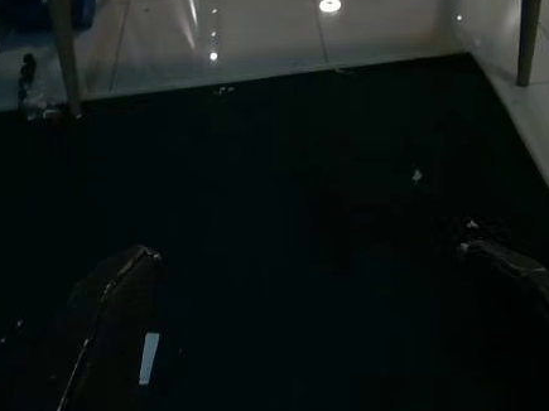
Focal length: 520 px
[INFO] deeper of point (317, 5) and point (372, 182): point (317, 5)
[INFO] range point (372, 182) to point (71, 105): 0.721 m
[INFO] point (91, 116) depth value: 1.236 m
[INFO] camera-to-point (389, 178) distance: 1.032 m
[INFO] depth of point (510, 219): 0.948 m
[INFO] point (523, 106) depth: 1.122 m
